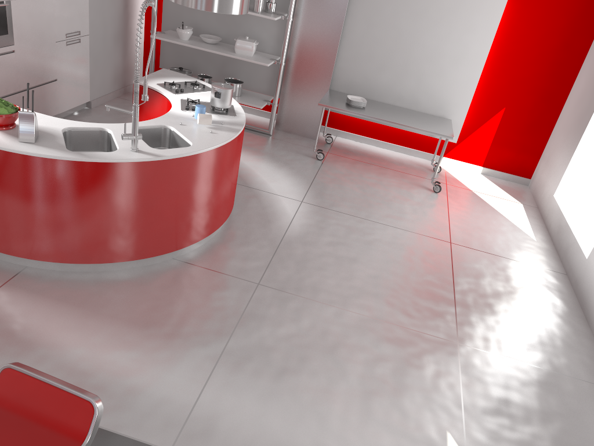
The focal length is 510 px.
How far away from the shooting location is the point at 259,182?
5.34 meters

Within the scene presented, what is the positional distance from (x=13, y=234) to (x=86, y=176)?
68cm

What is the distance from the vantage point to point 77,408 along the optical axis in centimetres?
171

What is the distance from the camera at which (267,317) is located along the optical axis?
3.53m

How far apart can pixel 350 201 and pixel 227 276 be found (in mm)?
1938

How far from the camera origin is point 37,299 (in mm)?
3263

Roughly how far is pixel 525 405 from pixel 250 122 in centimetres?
484

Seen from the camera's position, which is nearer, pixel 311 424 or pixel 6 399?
pixel 6 399

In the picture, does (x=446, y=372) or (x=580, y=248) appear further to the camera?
(x=580, y=248)

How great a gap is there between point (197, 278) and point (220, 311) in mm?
389

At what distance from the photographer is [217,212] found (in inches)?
161

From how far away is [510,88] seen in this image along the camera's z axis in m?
6.28

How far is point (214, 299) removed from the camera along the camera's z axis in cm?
359

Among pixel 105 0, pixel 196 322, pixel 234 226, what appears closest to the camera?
pixel 196 322

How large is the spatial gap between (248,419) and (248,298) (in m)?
1.03

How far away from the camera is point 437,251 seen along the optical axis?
477 centimetres

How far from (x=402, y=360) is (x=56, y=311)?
7.34 ft

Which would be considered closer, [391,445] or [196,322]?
[391,445]

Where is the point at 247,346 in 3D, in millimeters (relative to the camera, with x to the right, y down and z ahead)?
(-313, 782, 3248)

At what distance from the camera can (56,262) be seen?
3.46 metres

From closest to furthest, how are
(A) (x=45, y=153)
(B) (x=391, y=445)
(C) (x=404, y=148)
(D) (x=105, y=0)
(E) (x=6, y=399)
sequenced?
(E) (x=6, y=399)
(B) (x=391, y=445)
(A) (x=45, y=153)
(D) (x=105, y=0)
(C) (x=404, y=148)

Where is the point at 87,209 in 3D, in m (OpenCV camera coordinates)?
(-1.34, -0.08, 3.31)

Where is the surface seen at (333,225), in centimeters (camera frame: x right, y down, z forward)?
(35, 2, 483)
